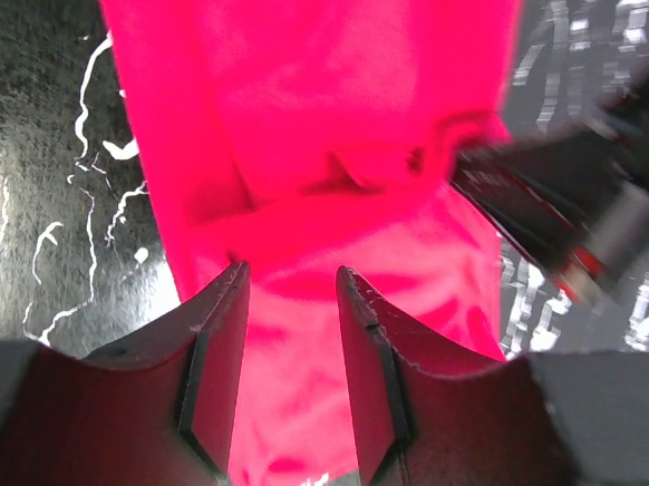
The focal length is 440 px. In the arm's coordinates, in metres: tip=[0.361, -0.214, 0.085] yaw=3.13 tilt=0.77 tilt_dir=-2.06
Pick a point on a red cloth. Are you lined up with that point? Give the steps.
Red cloth: at (290, 78)
Going straight down, the gripper lands at: (251, 248)
Error right in the image: about 0.022 m
Error up in the image: about 0.073 m
Image right, in the arm's axes = (cos(yaw), sin(yaw)) = (cos(3.13), sin(3.13)) = (-1.000, 0.012)
Image up, in the arm's axes = (-sin(yaw), cos(yaw)) = (-0.012, -1.000)
Move = error right * image right + error up * image up = 0.022 * (-1.000, 0.012) + 0.073 * (-0.012, -1.000) = (-0.023, -0.073) m
New position = tip + move = (0.361, -0.214) + (-0.023, -0.073) = (0.338, -0.287) m
Length of the move = sqrt((-0.023)^2 + (-0.073)^2) = 0.077 m
Lined up (within 0.02 m)? 0.077 >= 0.02, so no
